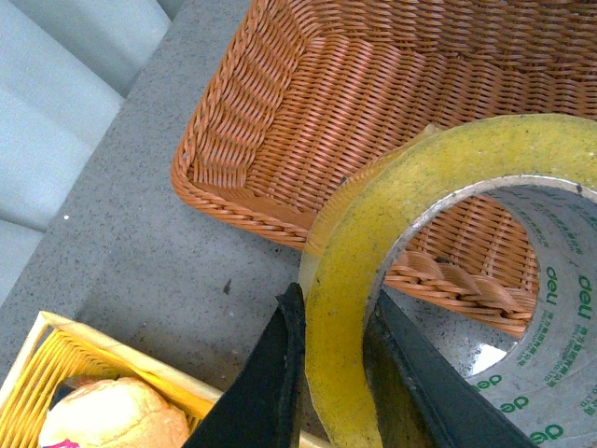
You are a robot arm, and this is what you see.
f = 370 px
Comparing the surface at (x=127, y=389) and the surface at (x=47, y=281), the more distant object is the surface at (x=47, y=281).
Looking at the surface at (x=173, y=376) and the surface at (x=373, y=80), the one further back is the surface at (x=373, y=80).
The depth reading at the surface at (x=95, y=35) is 0.37 meters.
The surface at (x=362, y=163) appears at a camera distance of 0.30 meters.
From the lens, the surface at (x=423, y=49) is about 0.31 meters away.
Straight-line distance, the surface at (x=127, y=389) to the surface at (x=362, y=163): 0.23 meters.
